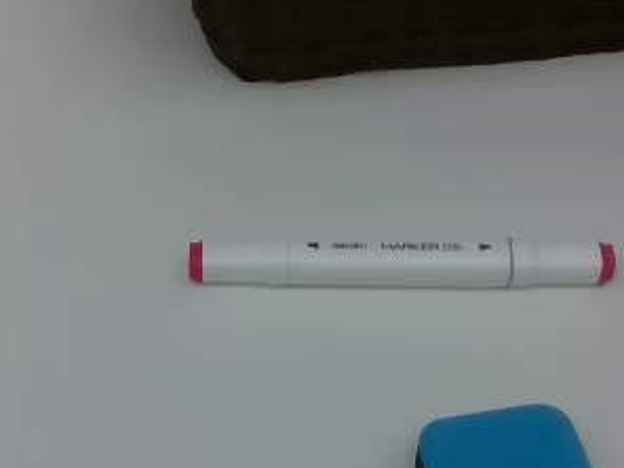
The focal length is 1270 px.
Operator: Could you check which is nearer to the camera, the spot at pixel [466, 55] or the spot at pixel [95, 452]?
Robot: the spot at pixel [95, 452]
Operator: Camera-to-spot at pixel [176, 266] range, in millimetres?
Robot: approximately 465 mm
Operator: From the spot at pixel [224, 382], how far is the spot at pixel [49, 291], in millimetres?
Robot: approximately 75 mm
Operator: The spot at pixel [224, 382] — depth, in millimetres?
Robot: approximately 430 mm
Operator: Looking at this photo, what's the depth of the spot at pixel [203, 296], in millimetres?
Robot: approximately 456 mm
